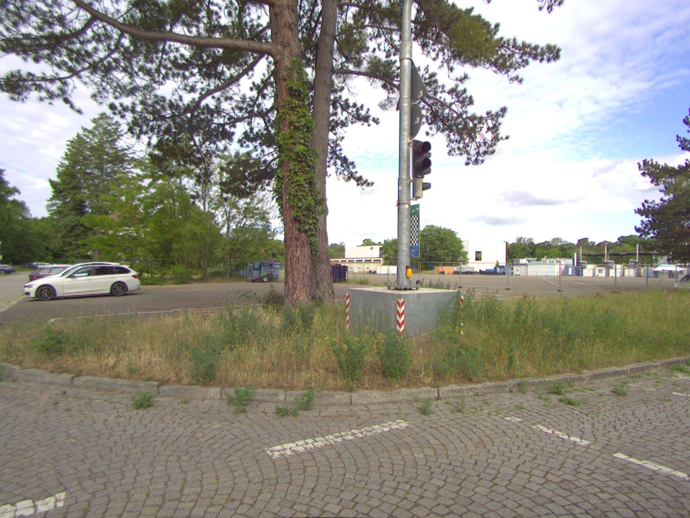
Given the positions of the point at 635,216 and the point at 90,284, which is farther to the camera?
the point at 635,216

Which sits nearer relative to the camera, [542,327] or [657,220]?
[542,327]

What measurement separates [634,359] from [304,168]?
6997mm

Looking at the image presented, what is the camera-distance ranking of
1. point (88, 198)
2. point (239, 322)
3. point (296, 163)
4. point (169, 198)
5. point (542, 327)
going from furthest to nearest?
point (88, 198)
point (169, 198)
point (296, 163)
point (542, 327)
point (239, 322)

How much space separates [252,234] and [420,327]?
25448mm

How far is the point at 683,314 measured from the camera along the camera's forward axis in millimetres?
10998

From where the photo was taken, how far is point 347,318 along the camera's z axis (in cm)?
680

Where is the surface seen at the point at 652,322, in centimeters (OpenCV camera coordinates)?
(666, 133, 951)

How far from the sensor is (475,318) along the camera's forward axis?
8639mm

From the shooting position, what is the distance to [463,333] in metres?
6.60

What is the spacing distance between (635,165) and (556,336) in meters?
40.4

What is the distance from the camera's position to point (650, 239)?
1371 inches

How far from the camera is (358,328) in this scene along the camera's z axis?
6720 millimetres

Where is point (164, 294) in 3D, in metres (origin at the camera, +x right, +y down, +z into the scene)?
(-7.75, 1.46, 17.82)

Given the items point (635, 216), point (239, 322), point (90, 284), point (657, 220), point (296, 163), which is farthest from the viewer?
point (635, 216)

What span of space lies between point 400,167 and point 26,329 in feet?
23.1

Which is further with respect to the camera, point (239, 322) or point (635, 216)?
point (635, 216)

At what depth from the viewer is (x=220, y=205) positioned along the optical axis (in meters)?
35.3

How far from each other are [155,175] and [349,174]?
18420 millimetres

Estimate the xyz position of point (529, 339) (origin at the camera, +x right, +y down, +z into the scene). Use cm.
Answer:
(285, 119, 670)

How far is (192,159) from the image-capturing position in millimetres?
14675

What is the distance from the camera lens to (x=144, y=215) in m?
27.4

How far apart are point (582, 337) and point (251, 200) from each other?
27443 millimetres
